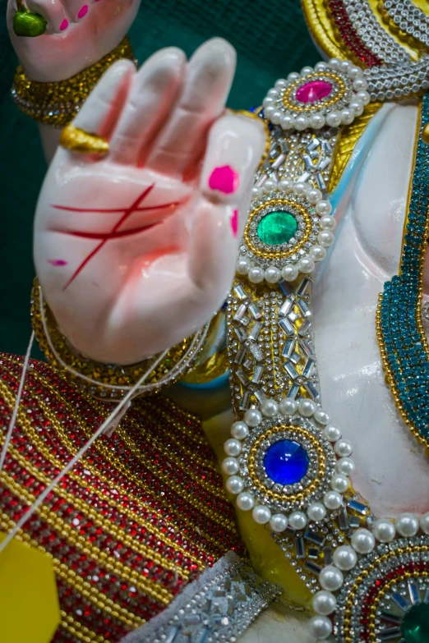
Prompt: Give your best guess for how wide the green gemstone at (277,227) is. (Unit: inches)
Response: 0.8 inches.

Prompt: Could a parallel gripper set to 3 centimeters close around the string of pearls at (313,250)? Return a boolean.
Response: False

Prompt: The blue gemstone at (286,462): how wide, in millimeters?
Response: 20 millimeters.

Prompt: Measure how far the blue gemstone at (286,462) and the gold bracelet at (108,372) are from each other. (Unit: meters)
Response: 0.090 meters.

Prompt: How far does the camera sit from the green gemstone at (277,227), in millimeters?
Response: 515 millimeters.

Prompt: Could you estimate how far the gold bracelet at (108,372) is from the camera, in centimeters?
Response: 46.6 centimeters.

